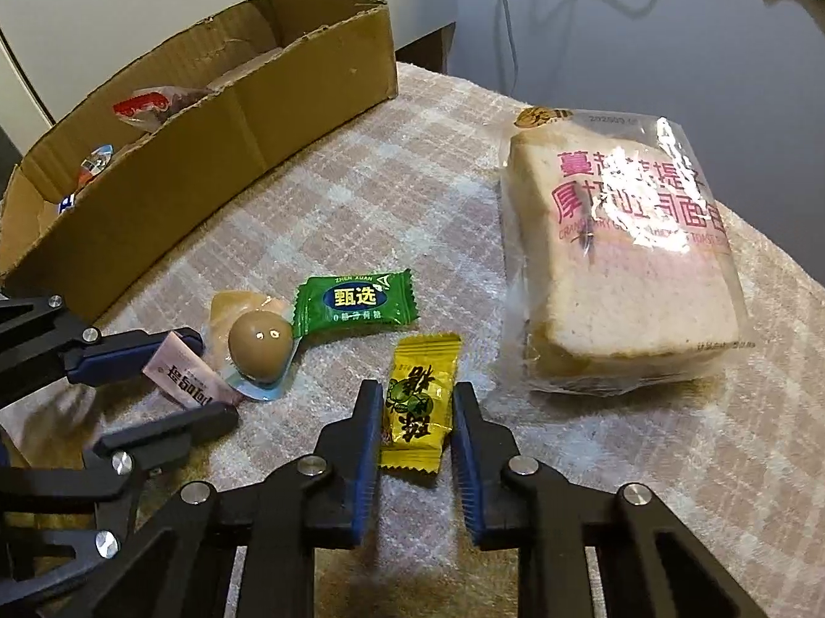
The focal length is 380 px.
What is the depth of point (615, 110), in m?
0.505
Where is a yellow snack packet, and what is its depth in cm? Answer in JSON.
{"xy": [424, 368], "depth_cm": 12.2}
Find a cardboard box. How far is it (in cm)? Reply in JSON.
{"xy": [321, 50], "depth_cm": 15.4}
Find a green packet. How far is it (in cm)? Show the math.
Position in the image: (379, 298)
Edges: (294, 308), (412, 294)
Size in the image = sqrt((412 - 294)**2 + (308 - 294)**2) = 119 px
Actual size ~ 4.6 cm
Distance = focal length * actual size / size in the image = 380 * 4.6 / 119 = 14.7 cm
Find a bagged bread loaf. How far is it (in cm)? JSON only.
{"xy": [623, 279], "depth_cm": 10.4}
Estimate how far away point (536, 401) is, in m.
0.124
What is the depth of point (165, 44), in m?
0.204
